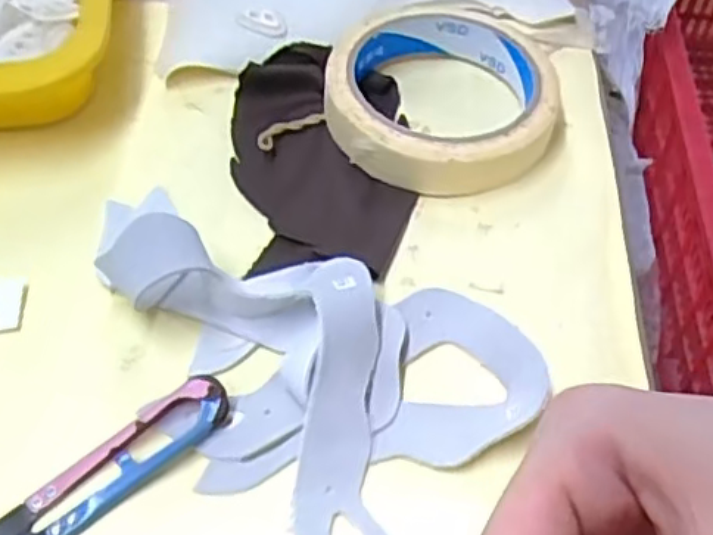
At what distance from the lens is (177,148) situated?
1.189ft

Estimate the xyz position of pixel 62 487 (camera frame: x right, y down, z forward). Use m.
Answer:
(-0.092, 0.069, 0.266)

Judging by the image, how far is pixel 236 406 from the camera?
0.287 m

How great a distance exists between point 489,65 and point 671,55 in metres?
0.393

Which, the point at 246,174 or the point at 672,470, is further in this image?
the point at 246,174

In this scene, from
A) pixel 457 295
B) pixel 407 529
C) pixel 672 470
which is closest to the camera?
pixel 672 470

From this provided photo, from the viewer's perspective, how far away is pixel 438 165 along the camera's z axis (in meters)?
0.336

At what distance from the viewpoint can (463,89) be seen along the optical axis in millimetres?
397

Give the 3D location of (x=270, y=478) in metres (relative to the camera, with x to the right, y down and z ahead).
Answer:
(-0.028, 0.068, 0.273)

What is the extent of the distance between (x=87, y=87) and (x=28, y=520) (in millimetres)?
184

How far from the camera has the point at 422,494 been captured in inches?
10.76

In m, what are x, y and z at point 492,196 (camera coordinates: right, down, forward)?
(0.056, -0.029, 0.346)

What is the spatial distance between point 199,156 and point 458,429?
0.161 m

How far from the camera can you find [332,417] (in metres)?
0.278

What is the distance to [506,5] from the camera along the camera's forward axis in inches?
16.55

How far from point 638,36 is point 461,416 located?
53.0 cm

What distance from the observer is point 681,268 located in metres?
0.730

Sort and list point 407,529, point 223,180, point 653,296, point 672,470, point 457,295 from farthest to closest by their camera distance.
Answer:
point 653,296
point 223,180
point 457,295
point 407,529
point 672,470

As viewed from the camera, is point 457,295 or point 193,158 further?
point 193,158

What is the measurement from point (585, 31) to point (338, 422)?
24.4 cm

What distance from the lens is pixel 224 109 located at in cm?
37.4

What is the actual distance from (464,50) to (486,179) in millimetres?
83

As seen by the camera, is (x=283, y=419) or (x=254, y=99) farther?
(x=254, y=99)
